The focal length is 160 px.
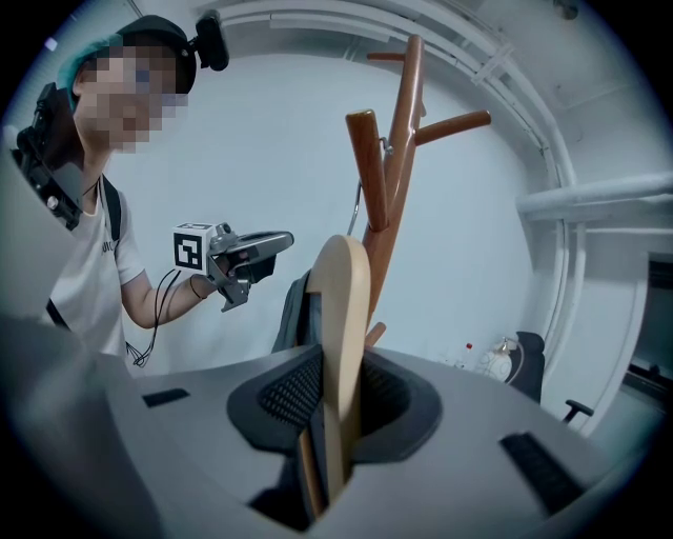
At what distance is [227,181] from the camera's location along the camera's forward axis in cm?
52.6

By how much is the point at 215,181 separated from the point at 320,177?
1.460 ft

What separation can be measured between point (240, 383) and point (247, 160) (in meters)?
0.753

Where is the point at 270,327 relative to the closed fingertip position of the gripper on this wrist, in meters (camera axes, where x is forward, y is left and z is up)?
(0.475, 0.259, -0.191)

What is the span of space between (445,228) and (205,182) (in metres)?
1.086

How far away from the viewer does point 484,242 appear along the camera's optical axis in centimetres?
67.2

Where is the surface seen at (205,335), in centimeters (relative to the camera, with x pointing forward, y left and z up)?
(55.2, 58.5, -30.5)

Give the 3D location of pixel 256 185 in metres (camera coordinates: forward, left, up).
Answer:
(0.544, 0.320, 0.316)

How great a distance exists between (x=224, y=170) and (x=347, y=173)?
51.2cm

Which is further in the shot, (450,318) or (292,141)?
(450,318)

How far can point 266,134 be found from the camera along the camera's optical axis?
0.523m

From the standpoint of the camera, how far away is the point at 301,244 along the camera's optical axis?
582mm

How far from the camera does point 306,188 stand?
1.857 ft

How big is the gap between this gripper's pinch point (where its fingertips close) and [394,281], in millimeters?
591

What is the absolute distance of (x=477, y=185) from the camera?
640 mm

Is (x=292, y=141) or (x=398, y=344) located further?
(x=398, y=344)

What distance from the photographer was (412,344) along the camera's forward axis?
2.277 feet

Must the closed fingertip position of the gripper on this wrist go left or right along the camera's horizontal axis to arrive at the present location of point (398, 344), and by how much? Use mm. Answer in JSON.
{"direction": "right", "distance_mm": 292}

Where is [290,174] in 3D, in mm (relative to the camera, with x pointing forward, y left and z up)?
(554, 183, 358)

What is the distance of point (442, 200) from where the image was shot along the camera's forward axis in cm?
63.8

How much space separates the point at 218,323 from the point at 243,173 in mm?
629

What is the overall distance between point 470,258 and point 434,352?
0.526 m

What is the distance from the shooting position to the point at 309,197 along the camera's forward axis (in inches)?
22.44

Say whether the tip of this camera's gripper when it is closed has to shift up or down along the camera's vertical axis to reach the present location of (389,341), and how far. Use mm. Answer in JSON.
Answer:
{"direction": "down", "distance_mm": 295}
